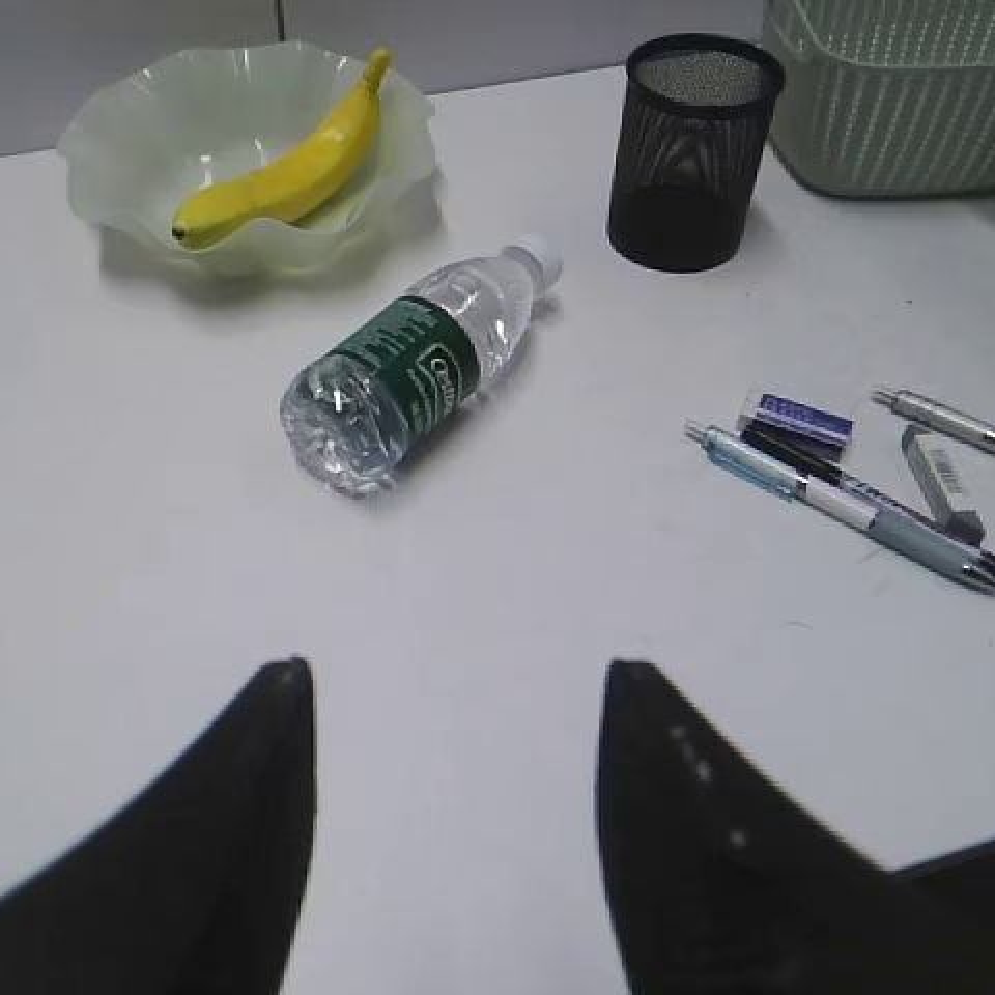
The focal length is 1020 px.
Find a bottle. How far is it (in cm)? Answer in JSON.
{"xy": [411, 374], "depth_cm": 44.9}
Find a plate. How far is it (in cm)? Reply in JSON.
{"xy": [110, 154], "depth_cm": 60.3}
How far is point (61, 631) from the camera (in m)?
0.42
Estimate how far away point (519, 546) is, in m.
0.45
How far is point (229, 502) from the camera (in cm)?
46.8
